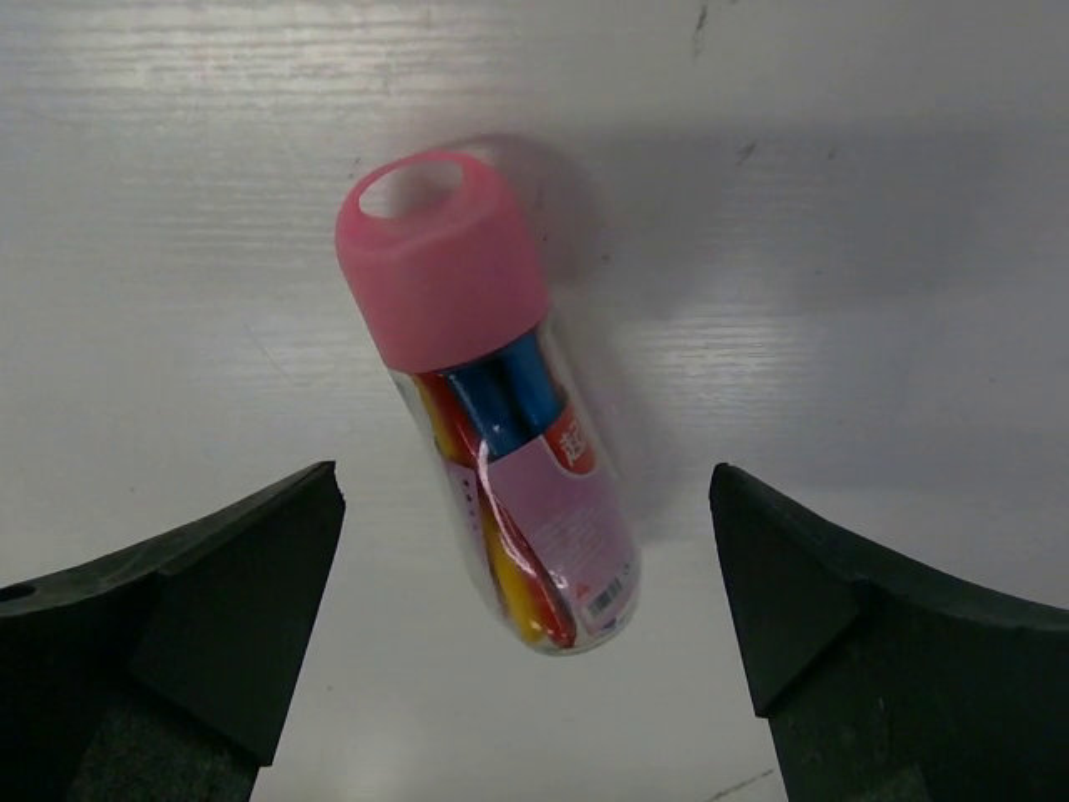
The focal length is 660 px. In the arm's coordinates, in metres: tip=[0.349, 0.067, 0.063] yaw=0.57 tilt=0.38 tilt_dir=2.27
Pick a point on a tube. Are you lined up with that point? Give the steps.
Tube: pixel (493, 401)
Spot straight below the gripper: (527, 454)
Offset right in the picture ~ -0.008 m
Offset up in the picture ~ 0.013 m
Picture right, in the arm's axes = (cos(yaw), sin(yaw)) = (cos(0.57), sin(0.57)) = (0.842, 0.540)
Picture up, in the arm's axes = (-sin(yaw), cos(yaw)) = (-0.540, 0.842)
Move = offset right * picture right + offset up * picture up = -0.008 * (0.842, 0.540) + 0.013 * (-0.540, 0.842) = (-0.014, 0.007) m
Goal = tip + move = (0.349, 0.067) + (-0.014, 0.007) = (0.335, 0.074) m
Distance to move = sqrt((-0.014)**2 + 0.007**2) = 0.016 m
Lined up (within 0.02 m)? 0.016 < 0.02, so yes
